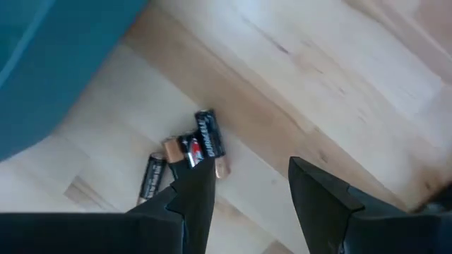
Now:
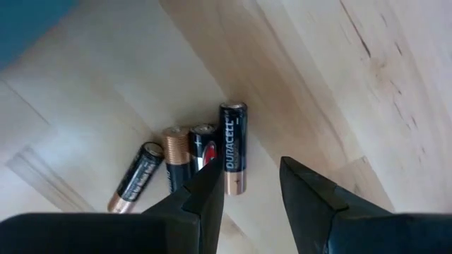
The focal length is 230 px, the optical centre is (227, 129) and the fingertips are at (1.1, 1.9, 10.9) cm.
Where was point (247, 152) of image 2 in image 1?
[223, 142]
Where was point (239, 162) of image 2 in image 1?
[217, 150]
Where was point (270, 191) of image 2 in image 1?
[252, 169]
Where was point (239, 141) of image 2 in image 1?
[213, 134]
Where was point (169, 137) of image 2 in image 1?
[165, 143]
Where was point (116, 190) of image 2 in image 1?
[139, 193]
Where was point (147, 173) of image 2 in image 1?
[156, 174]
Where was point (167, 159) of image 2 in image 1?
[168, 160]
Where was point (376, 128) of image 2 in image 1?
[315, 103]
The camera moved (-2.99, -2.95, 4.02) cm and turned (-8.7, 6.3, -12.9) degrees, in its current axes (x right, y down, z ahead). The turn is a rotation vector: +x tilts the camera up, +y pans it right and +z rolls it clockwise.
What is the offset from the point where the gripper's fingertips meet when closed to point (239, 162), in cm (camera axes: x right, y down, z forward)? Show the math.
Same point in image 1: (217, 150)
Lens distortion: small
Without the rotation = (217, 150) rotated by (8.7, -6.3, 12.9) degrees = (191, 110)
Disparity in y = 110 - 162 = -52 px
Pixels from centre = 110 - 129 = -19 px
Depth = (focal length × move down - pixels from centre × move ahead) / disparity = (230 × (-2.95) - (-19) × 4.02) / (-52) = (-678.5 - (-76.38)) / (-52) = -602.12 / (-52) = 11.6 cm
Right of the camera = (x - centre x) × depth / focal length = (239 - 227) × 11.6 / 230 = 0.6 cm
Down from the camera = (y - centre y) × depth / focal length = (162 - 129) × 11.6 / 230 = 1.7 cm
From the fingertips = (right, down, depth) - fingertips = (0.6, 1.7, 11.6) - (1.1, 1.9, 10.9) = (-0.5, -0.2, 0.7) cm
Between the fingers? maybe
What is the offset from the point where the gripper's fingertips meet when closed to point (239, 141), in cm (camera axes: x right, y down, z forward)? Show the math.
Same point in image 1: (213, 134)
Lens distortion: small
Without the rotation = (213, 134) rotated by (8.7, -6.3, 12.9) degrees = (190, 93)
Disparity in x = 190 - 239 = -49 px
Pixels from centre = 190 - 227 = -37 px
Depth = (focal length × move right - pixels from centre × move ahead) / disparity = (230 × (-2.99) - (-37) × 4.02) / (-49) = (-687.7 - (-148.74)) / (-49) = -538.96 / (-49) = 11.0 cm
Right of the camera = (x - centre x) × depth / focal length = (239 - 227) × 11.0 / 230 = 0.6 cm
Down from the camera = (y - centre y) × depth / focal length = (141 - 129) × 11.0 / 230 = 0.6 cm
From the fingertips = (right, down, depth) - fingertips = (0.6, 0.6, 11.0) - (1.1, 1.9, 10.9) = (-0.5, -1.3, 0.1) cm
Between the fingers? maybe
